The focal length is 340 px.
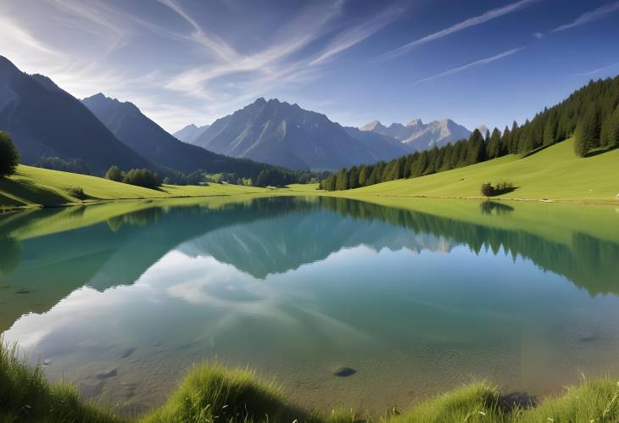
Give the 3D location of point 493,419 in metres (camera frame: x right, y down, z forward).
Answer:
(3.43, 3.87, 6.41)

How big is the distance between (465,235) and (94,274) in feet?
121

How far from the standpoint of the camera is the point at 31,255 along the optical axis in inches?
1197

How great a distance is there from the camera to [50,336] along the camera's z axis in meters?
13.9

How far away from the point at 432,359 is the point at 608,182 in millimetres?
91704

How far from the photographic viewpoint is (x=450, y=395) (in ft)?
26.9

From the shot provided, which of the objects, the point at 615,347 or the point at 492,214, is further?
the point at 492,214

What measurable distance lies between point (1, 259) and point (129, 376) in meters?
27.0

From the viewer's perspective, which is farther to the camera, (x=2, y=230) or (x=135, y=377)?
(x=2, y=230)

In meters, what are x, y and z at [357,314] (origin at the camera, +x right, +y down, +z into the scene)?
(2.29, 4.90, 16.44)

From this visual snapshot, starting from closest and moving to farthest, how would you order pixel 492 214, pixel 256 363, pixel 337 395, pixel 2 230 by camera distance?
pixel 337 395
pixel 256 363
pixel 2 230
pixel 492 214

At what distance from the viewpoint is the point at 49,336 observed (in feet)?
45.5

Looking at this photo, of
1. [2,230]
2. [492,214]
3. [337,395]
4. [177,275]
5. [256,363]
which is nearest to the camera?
[337,395]

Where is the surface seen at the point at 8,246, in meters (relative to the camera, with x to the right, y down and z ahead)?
(-30.05, 3.47, 34.31)

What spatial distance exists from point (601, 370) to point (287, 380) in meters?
9.48

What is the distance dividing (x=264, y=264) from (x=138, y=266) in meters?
10.2

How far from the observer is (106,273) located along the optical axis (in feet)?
83.0

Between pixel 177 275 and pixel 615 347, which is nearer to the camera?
pixel 615 347

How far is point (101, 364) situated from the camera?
38.3 ft

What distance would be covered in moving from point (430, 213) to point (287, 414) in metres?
62.1

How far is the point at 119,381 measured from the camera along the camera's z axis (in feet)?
34.2

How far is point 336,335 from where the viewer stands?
13992mm

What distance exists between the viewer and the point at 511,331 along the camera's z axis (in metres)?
13.6
